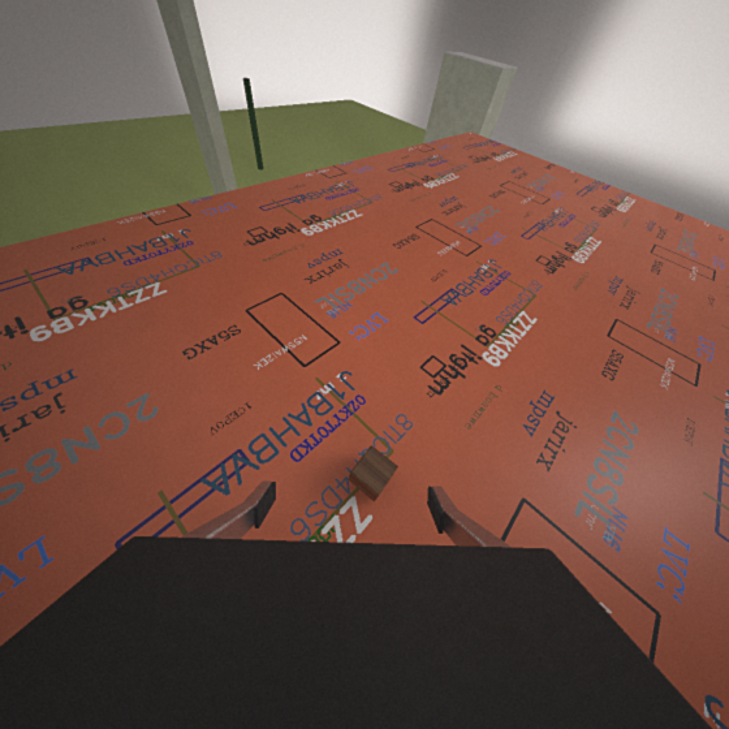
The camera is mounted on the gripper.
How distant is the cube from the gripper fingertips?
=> 9.7 cm in a straight line.
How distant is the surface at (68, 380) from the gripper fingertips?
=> 32.3 cm in a straight line.
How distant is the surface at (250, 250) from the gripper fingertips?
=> 41.9 cm in a straight line.
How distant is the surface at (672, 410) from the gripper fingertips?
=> 44.3 cm in a straight line.
